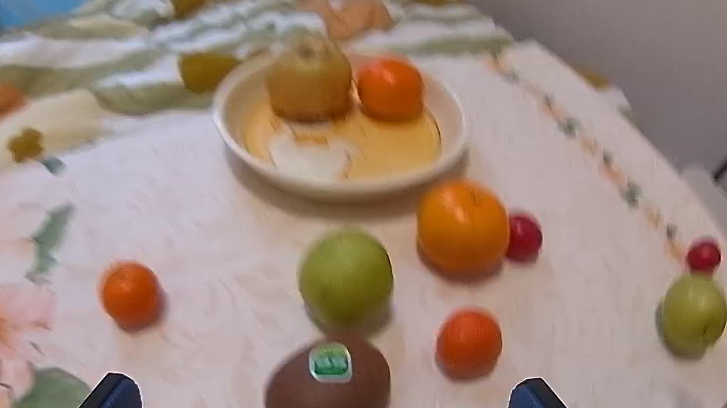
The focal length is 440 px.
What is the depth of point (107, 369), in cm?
22.4
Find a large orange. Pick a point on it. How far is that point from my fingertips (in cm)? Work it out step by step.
Where the fingertips would meet: pixel (326, 366), depth ~ 13.1 cm
Large orange: pixel (462, 221), depth ~ 24.3 cm
Forward = object depth - fingertip depth = 24.3 - 13.1 = 11.2 cm
Right of the fingertips ~ 7.8 cm
Down from the fingertips ~ -5.3 cm
Total distance = sqrt(forward**2 + right**2 + down**2) = sqrt(11.2**2 + 7.8**2 + (-5.3)**2) = 14.6 cm
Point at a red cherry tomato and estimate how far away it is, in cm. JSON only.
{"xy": [525, 244], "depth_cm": 26.8}
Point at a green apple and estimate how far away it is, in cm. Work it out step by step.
Position in the image: (347, 269)
Opposite edges: (303, 299), (388, 257)
Span in pixels = sqrt((388 - 303)**2 + (299 - 257)**2) = 95 px
True span ~ 4.9 cm
Distance = focal length * true span / span in pixels = 440 * 4.9 / 95 = 22.7 cm
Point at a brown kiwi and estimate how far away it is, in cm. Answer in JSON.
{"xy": [328, 400], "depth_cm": 18.1}
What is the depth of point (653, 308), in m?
0.257
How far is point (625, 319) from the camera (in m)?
0.252
